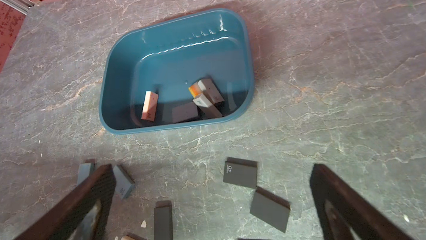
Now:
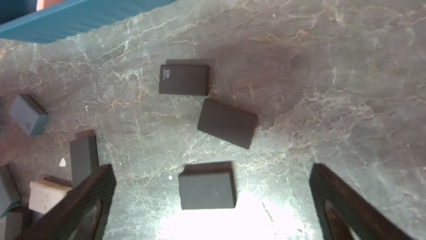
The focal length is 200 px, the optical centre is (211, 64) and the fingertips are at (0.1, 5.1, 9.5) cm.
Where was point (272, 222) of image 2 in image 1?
out of view
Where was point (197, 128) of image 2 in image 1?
[250, 212]
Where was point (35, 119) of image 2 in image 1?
[128, 187]
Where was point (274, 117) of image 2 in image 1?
[301, 211]
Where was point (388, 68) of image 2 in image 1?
[373, 188]
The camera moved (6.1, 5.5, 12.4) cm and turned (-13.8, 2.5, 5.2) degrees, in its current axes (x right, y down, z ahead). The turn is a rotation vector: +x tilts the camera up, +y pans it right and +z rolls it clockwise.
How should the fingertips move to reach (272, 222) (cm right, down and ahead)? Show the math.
In image 1: out of view, so can't triangulate
Depth ≈ 15.0 cm
Right of the camera ≈ 4.6 cm
Down from the camera ≈ 11.1 cm
Offset = (right, down, depth) - fingertips = (4.6, 11.1, 15.0) - (0.1, 5.1, 9.5) = (4.5, 6.0, 5.5) cm
Would the fingertips close on that exact spot? no
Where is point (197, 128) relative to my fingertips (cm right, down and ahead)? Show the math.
In image 1: (250, 212)
Lens distortion: small
Without the rotation = (250, 212) rotated by (13.8, -2.5, -5.2) degrees = (246, 144)
Parallax in x = 246 - 197 = 49 px
Pixels from centre = 246 - 211 = 35 px
Depth = (focal length · move right - pixels from centre · move ahead) / parallax = (200 · 6.1 - 35 · 12.4) / 49 = (1220 - 434) / 49 = 786 / 49 = 16.0 cm
Right of the camera ≈ -1.1 cm
Down from the camera ≈ 4.8 cm
Offset = (right, down, depth) - fingertips = (-1.1, 4.8, 16.0) - (0.1, 5.1, 9.5) = (-1.2, -0.3, 6.5) cm
Would the fingertips close on that exact spot? no
